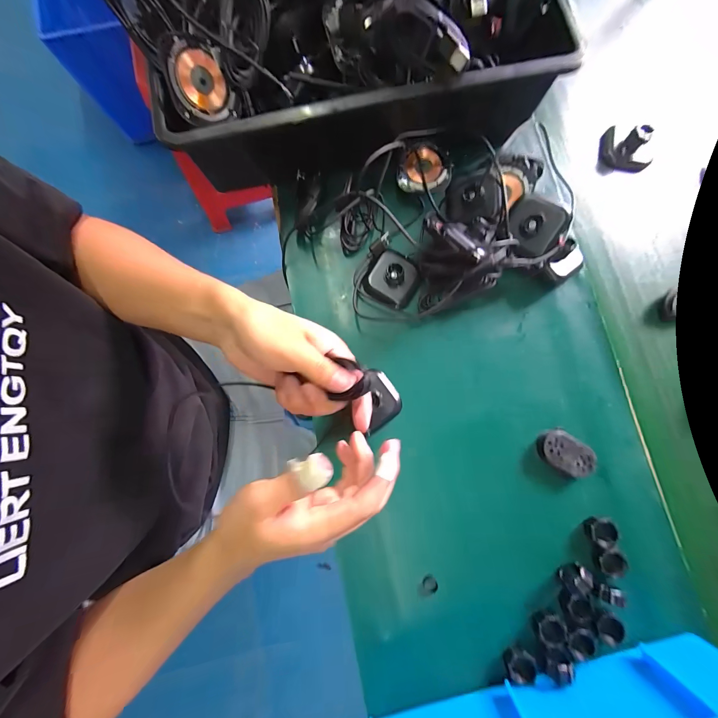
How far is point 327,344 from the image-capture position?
24.2 cm

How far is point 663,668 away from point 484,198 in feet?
1.497

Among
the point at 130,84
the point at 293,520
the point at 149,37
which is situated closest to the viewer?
the point at 293,520

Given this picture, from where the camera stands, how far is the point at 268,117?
0.281 m

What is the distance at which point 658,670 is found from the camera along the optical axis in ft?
0.858

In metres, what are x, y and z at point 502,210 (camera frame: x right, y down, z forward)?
(0.155, -0.159, 0.330)

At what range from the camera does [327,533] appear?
0.198m

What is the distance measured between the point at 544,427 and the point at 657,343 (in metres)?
0.167

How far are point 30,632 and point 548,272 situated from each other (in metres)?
0.525

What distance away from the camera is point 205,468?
14.94 inches

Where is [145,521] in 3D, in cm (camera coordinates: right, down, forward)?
(-21.4, 16.3, 30.7)

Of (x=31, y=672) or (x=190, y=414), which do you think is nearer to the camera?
(x=31, y=672)

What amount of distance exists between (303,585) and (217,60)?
1187mm

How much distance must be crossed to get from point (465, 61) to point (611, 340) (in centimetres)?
31.6

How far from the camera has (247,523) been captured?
20.1 cm

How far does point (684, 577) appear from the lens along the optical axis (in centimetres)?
30.1

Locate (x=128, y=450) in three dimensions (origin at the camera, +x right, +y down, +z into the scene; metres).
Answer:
(-0.224, 0.089, 0.297)

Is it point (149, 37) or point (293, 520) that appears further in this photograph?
point (149, 37)

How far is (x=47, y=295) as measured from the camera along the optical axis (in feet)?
0.793

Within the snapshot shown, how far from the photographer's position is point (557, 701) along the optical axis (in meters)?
0.264

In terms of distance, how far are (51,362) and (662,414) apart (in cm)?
58.3

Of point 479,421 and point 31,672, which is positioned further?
point 479,421

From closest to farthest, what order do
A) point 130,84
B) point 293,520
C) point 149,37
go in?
point 293,520
point 149,37
point 130,84
